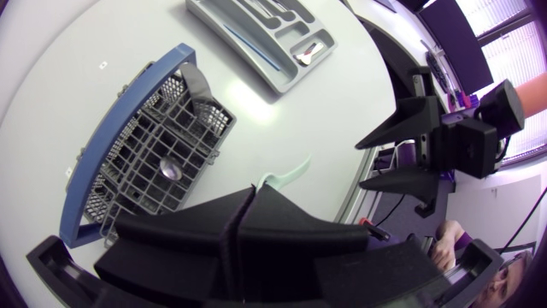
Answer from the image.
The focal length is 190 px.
Compute the norm of the vector from pixel (375, 109) to the basket at pixel (154, 162).

Approximately 583 millimetres.

What's the distance to the basket at pixel (154, 162) from the camera position?

Its depth is about 195 millimetres.

What is the distance between the camera and pixel (145, 197)?

Pixel (145, 197) sits about 186 millimetres away.

From this vantage point, how far off is pixel (375, 109)?

524 millimetres from the camera.

Which of the two, pixel (297, 203) or pixel (356, 173), is further from the camera?

Pixel (356, 173) is deeper.

Compute the depth of pixel (185, 91) in camera coordinates.

About 217 millimetres from the camera.

What's the distance to the organizer at pixel (256, 38) from the camera position?

It's about 411 millimetres away.

Depth to pixel (149, 31), please.

Pixel (149, 31) sits about 335 millimetres away.

